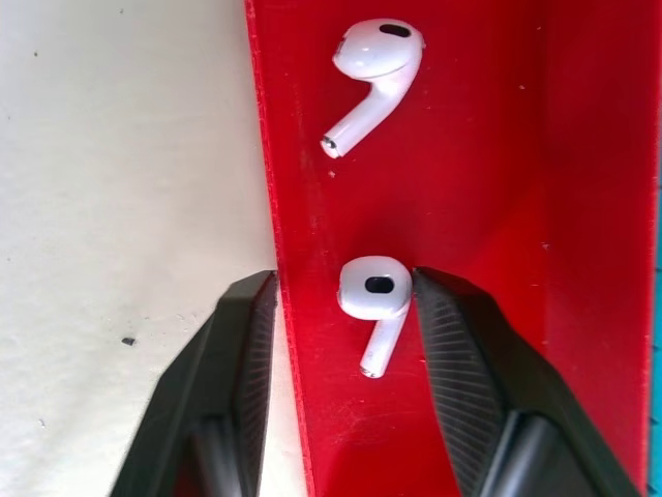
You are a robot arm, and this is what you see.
<question>is the spot at (213, 188) behind the spot at (450, 452) depth-wise
Format: JSON</question>
<answer>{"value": true}</answer>
<question>Estimate how far from the lens the earbud at (374, 300) is. Give it in centimetres. Round it. Format: JSON</question>
<answer>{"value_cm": 10}</answer>
<question>How distant is the spot at (48, 125) from the earbud at (374, 300) (centimetres)? Round it. Format: JSON</question>
<answer>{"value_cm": 10}</answer>
<question>How far away from the viewer does the spot at (102, 251) sit (centimetres)? Round it. Format: JSON</question>
<answer>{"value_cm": 11}</answer>
<question>If I drew a straight line from the spot at (450, 452) to the spot at (213, 188), how long would it be (centimetres)? Round it. Format: JSON</question>
<answer>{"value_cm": 8}</answer>
